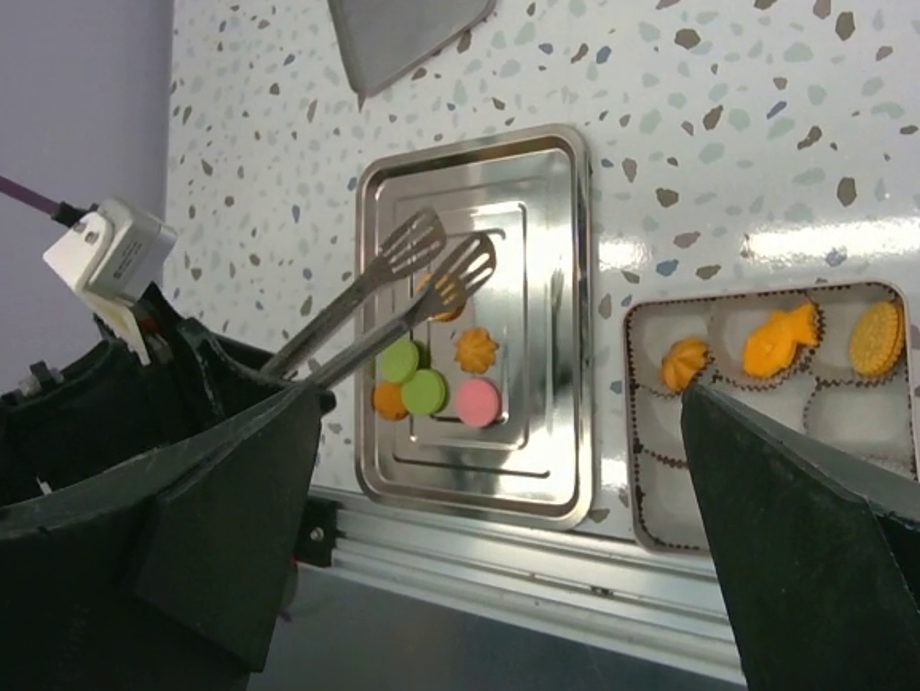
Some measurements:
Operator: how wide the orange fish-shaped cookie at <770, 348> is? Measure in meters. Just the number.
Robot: 0.029
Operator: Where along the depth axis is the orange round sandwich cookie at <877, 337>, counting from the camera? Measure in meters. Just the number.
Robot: 0.391
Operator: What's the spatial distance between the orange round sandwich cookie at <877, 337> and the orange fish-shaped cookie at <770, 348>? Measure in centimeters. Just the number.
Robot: 6.5
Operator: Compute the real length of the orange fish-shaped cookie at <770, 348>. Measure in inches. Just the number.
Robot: 2.4
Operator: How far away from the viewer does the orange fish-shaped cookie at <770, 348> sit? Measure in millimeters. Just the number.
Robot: 429
